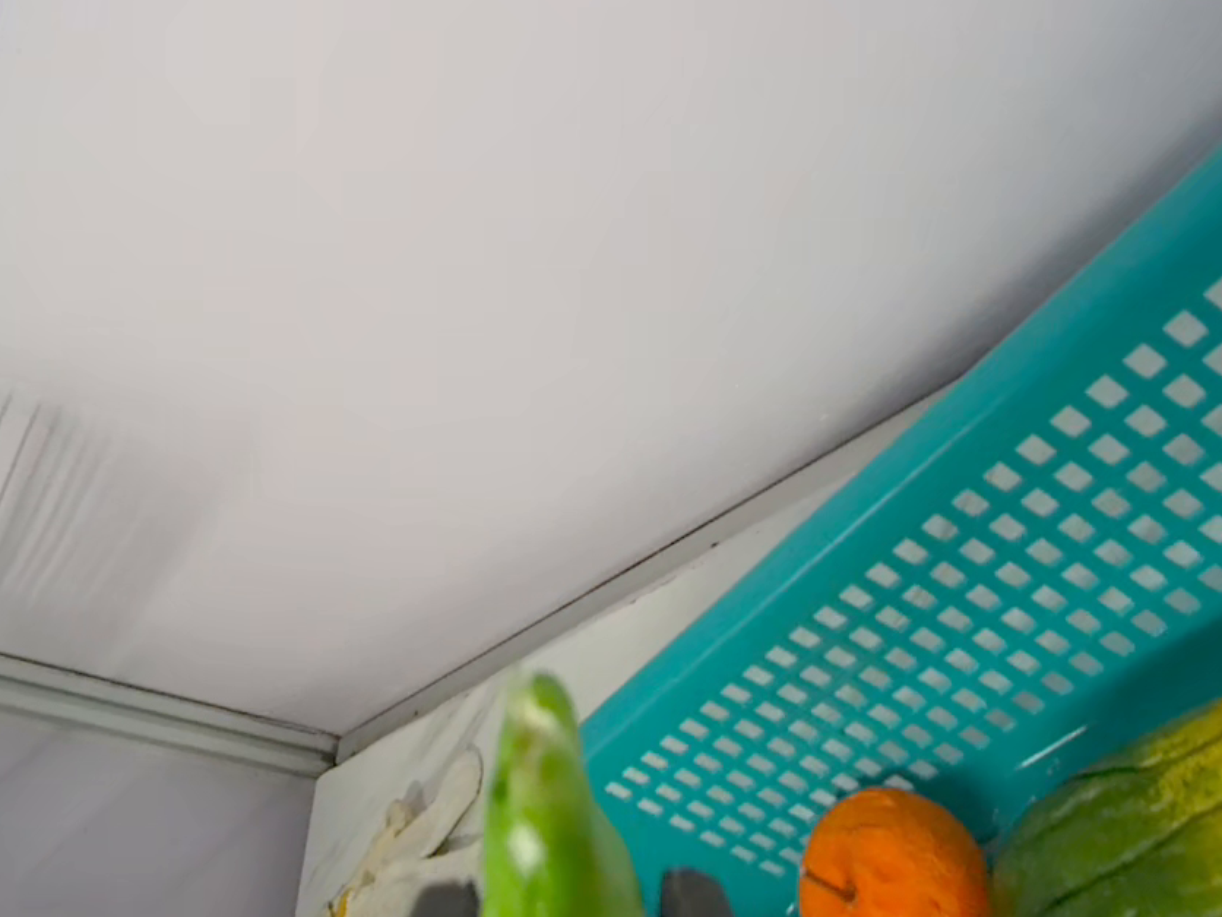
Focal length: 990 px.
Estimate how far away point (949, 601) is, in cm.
27.4
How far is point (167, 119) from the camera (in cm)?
33.0
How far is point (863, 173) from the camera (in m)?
0.329
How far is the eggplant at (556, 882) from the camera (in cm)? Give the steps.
Physical size: about 1.1 cm
Edges: (483, 901), (632, 864)
Size in pixels = sqrt((632 - 483)^2 + (901 - 864)^2) = 154 px
Distance = focal length * physical size / size in pixels = 990 * 1.1 / 154 = 7.1 cm
